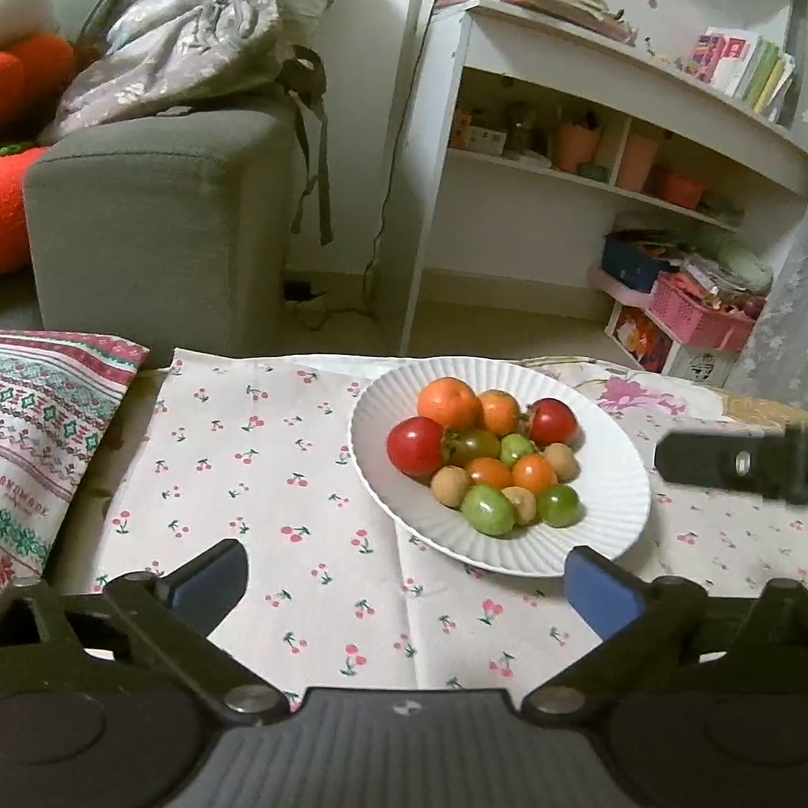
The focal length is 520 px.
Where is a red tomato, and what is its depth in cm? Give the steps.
Position in the image: (415, 444)
Edge pixels: (415, 417), (415, 477)
Span in the image = 477 − 417 = 60 px
True span ≈ 3.8 cm
Distance from the camera = focal length × true span ÷ span in the image = 520 × 3.8 ÷ 60 = 32.9 cm
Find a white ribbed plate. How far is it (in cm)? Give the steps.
Position in the image: (613, 485)
Edge pixels: (356, 401), (641, 531)
Span in the image = √((641 − 356)² + (531 − 401)²) = 313 px
True span ≈ 20.8 cm
Distance from the camera = focal length × true span ÷ span in the image = 520 × 20.8 ÷ 313 = 34.6 cm
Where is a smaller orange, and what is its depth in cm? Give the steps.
Position in the image: (489, 472)
Edge pixels: (465, 467), (512, 477)
Span in the image = √((512 − 465)² + (477 − 467)²) = 48 px
True span ≈ 3.2 cm
Distance from the camera = focal length × true span ÷ span in the image = 520 × 3.2 ÷ 48 = 34.7 cm
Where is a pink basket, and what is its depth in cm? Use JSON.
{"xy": [706, 328], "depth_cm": 110.7}
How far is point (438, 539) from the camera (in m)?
0.28
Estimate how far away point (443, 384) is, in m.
0.36
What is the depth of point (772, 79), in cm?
86.7
